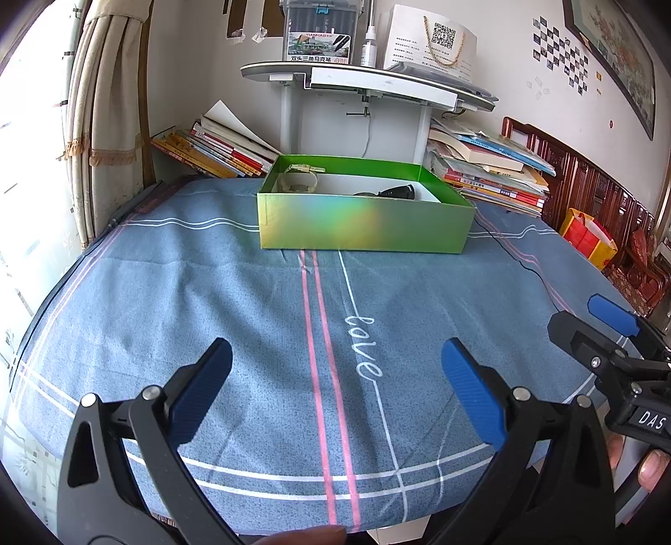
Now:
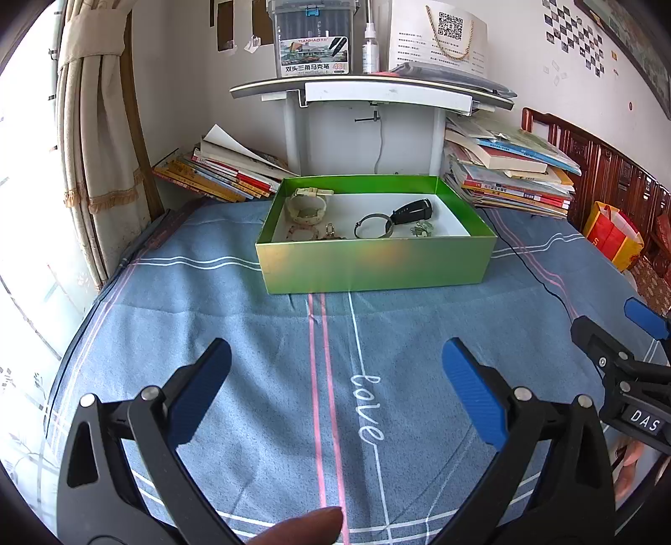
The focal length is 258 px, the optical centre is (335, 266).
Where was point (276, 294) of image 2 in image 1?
[269, 249]
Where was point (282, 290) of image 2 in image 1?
[274, 245]
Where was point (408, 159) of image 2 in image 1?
[392, 156]
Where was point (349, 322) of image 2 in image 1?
[341, 274]
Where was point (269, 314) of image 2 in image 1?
[262, 264]
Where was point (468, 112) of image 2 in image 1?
[452, 108]
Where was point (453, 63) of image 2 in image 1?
[442, 69]
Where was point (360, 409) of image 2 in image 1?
[356, 346]
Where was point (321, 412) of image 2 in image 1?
[317, 348]
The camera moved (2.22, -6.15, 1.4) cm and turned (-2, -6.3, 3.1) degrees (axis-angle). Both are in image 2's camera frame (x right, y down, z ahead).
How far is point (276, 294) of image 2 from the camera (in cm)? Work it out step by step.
In image 1: (269, 249)
Lens distortion: small
Corrected for the turn = (269, 249) rotated by (2, 6.3, -3.1) degrees = (297, 243)
Shift in y = 243 - 294 = -51 px
Pixels from centre = 243 - 266 = -23 px
Depth = (focal length * move down - pixels from centre * move ahead) / shift = (258 * (-6.15) - (-23) * 1.4) / (-51) = (-1586.7 - (-32.2)) / (-51) = -1554.5 / (-51) = 30.5 cm
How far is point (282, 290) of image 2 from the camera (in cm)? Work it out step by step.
In image 1: (274, 245)
Lens distortion: small
Corrected for the turn = (274, 245) rotated by (2, 6.3, -3.1) degrees = (302, 239)
Shift in y = 239 - 290 = -51 px
Pixels from centre = 239 - 266 = -27 px
Depth = (focal length * move down - pixels from centre * move ahead) / shift = (258 * (-6.15) - (-27) * 1.4) / (-51) = (-1586.7 - (-37.8)) / (-51) = -1548.9 / (-51) = 30.4 cm
